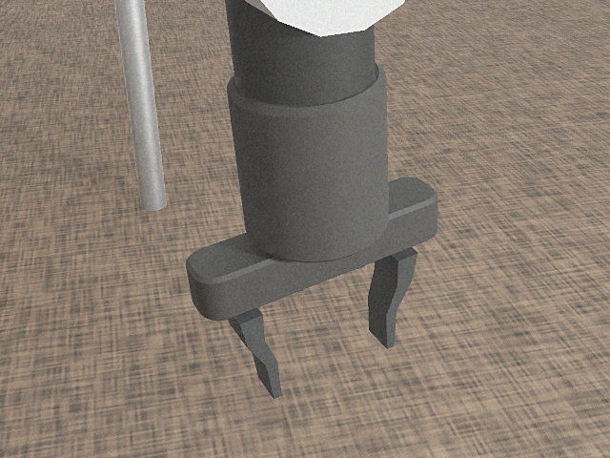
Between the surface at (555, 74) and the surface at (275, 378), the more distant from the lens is the surface at (555, 74).
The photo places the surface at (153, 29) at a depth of 154.9 centimetres.
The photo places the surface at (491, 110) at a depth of 112.7 centimetres.
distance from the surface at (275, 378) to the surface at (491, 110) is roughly 79.3 centimetres
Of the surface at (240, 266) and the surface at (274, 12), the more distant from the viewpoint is the surface at (240, 266).
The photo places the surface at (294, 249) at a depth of 36.6 centimetres.
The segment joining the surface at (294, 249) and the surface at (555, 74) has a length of 100.5 centimetres.
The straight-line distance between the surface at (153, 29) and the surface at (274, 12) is 132.9 centimetres.
